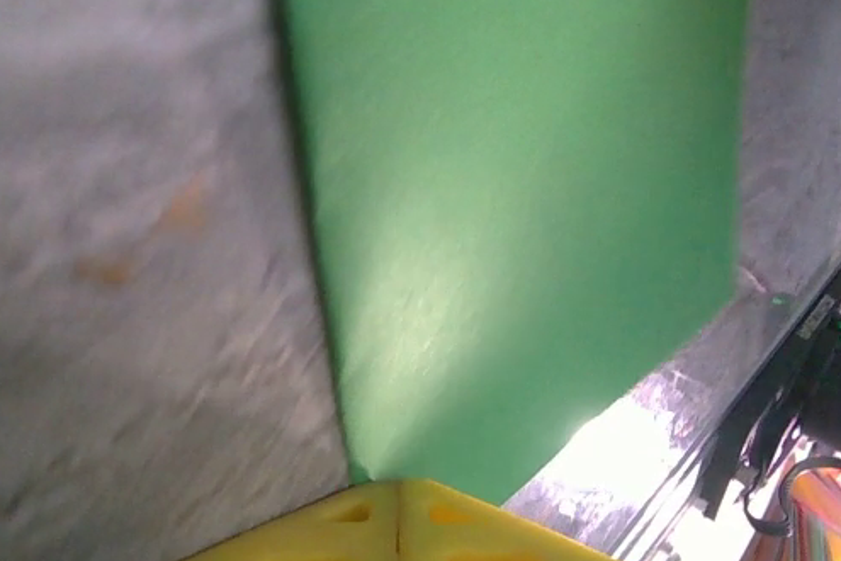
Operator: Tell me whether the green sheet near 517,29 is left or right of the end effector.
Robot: Right for the green sheet near 517,29.
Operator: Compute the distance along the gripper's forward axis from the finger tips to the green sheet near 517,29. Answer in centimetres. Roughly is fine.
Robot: Around 1 cm forward.
